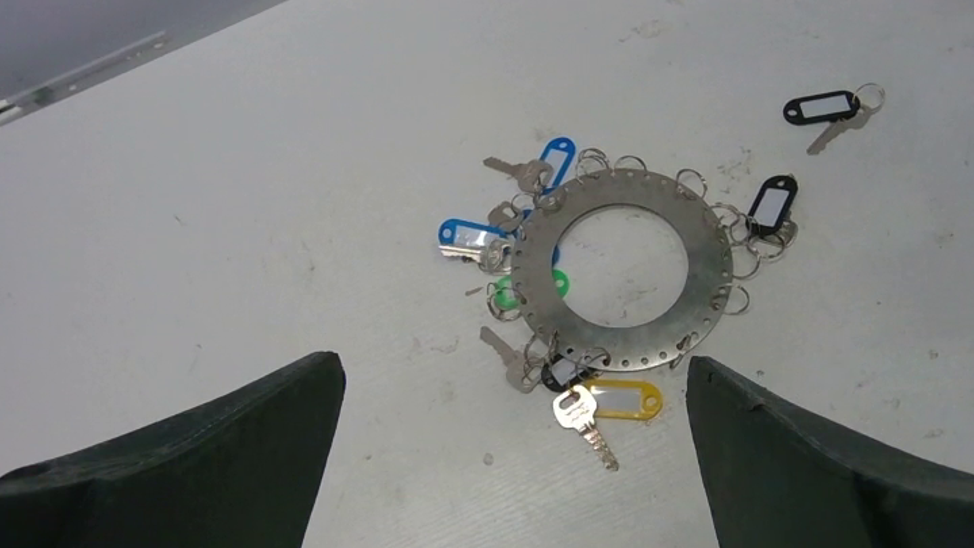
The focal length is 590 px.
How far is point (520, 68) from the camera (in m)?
0.457
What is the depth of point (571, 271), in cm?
38.4
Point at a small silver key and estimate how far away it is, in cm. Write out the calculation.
Location: (517, 376)
Opposite edges: (490, 329), (530, 392)
Apparent size = √((530 − 490)² + (392 − 329)²) = 75 px
Real size ≈ 4.8 cm
Distance = focal length × real size / apparent size = 590 × 4.8 / 75 = 37.8 cm
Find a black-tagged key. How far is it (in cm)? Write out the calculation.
Location: (824, 108)
Opposite edges: (783, 114), (858, 102)
Apparent size = √((858 − 783)² + (114 − 102)²) = 76 px
Real size ≈ 4.8 cm
Distance = focal length × real size / apparent size = 590 × 4.8 / 76 = 37.3 cm
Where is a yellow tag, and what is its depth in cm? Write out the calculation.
Location: (629, 399)
Opposite edges: (595, 397), (662, 401)
Apparent size = √((662 − 595)² + (401 − 397)²) = 67 px
Real size ≈ 3.9 cm
Distance = focal length × real size / apparent size = 590 × 3.9 / 67 = 34.3 cm
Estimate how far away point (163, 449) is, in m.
0.083
